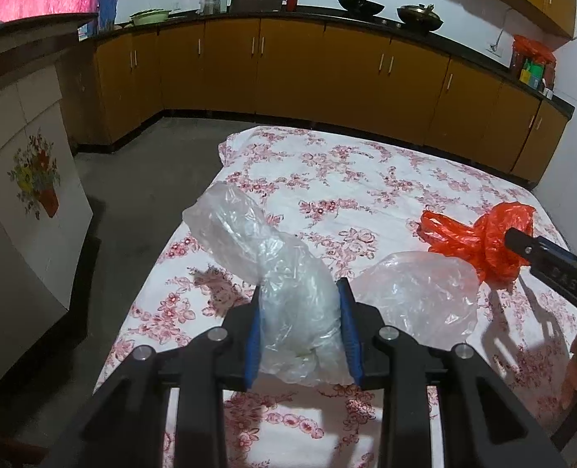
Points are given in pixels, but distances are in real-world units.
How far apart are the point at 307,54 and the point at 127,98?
3.783ft

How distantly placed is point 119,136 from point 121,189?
53.8cm

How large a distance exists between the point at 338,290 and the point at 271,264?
31 millimetres

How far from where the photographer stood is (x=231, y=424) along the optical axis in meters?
0.112

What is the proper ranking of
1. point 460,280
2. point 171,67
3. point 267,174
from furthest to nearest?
point 171,67, point 267,174, point 460,280

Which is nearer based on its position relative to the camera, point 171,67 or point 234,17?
point 234,17

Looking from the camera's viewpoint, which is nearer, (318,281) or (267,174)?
(318,281)

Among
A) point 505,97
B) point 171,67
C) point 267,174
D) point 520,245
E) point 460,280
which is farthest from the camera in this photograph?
point 171,67

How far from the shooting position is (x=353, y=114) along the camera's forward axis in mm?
1430

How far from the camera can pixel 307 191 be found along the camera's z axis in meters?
0.268

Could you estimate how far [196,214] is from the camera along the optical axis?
0.393 feet

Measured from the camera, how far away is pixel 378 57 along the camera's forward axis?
1.136 m

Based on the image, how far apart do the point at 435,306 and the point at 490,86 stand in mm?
1770

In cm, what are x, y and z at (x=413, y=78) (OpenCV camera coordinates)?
(72.3, -91.2, 116.7)

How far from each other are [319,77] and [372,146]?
4.057 ft

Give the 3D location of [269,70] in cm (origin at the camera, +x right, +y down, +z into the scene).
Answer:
(-12.7, -98.9, 132.1)

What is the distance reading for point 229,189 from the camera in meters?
0.122

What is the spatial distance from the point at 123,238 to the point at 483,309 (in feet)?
3.469

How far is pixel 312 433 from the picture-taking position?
11.2 cm

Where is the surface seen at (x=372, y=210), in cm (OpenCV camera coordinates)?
(8.5, -2.4, 25.1)

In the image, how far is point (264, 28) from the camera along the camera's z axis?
1.131m

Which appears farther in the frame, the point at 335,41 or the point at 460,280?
the point at 335,41

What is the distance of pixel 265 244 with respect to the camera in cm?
11.2
